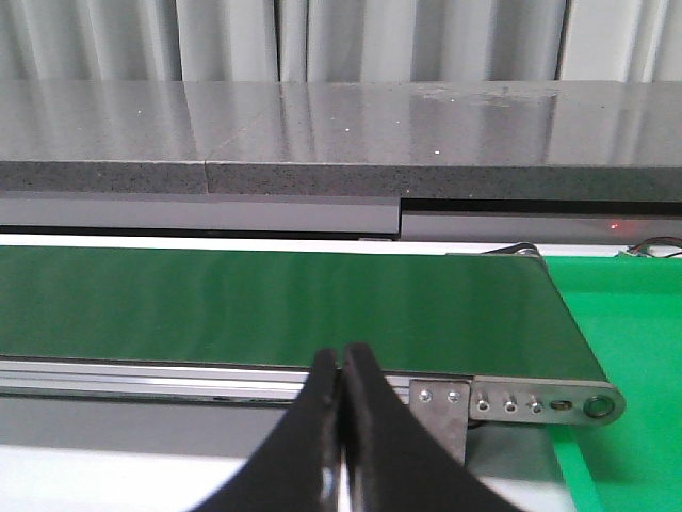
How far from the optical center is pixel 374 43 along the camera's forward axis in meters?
1.17

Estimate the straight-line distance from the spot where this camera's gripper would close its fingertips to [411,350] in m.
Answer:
0.21

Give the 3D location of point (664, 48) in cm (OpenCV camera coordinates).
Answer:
(67.8, -40.5, 109.8)

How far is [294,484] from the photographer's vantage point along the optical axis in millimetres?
66

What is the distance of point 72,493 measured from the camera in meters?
0.31

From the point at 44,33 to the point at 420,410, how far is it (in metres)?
1.27

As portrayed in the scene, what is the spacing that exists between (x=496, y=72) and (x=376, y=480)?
47.23 inches

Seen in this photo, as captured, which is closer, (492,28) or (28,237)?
(28,237)

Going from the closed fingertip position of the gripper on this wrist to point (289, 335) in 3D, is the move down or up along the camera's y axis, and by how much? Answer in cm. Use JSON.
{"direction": "down", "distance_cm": 2.6}

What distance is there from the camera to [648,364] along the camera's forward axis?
1.328 ft

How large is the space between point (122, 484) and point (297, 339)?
0.13m

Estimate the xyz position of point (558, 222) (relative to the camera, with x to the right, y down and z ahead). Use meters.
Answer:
(0.253, -0.024, 0.605)

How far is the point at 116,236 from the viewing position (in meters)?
0.65

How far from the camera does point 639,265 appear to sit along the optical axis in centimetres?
49.0

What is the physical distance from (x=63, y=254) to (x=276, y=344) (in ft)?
0.76

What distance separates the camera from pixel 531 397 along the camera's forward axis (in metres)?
0.29

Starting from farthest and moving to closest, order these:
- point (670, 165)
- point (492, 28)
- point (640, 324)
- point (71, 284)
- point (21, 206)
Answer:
point (492, 28) > point (21, 206) > point (670, 165) > point (640, 324) > point (71, 284)

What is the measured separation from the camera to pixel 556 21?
1.09 m

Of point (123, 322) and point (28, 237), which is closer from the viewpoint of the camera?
point (123, 322)

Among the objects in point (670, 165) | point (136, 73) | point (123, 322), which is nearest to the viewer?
point (123, 322)

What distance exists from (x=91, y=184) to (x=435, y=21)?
829 mm

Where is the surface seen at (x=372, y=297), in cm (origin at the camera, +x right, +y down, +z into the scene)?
(2.5, 3.8, 37.3)

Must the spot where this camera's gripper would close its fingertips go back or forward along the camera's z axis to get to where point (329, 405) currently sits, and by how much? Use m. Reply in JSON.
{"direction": "back", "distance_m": 0.030}

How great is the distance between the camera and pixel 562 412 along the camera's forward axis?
0.29m

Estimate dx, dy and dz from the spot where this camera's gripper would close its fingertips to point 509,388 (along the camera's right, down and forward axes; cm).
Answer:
(9.1, 4.7, 17.2)

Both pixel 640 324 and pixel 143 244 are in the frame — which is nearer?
pixel 640 324

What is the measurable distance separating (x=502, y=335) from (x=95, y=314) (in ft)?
0.88
